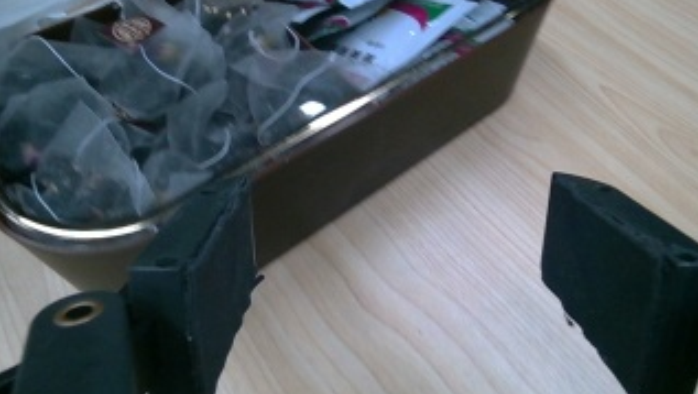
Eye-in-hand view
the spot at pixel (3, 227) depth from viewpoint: 14.2 centimetres
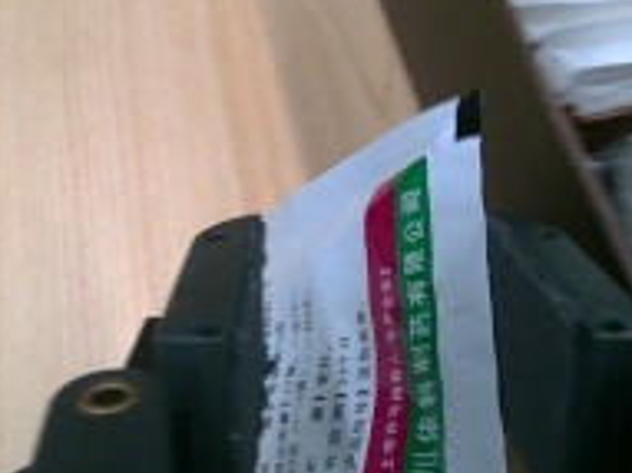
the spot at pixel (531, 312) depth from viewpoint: 8.2 centimetres
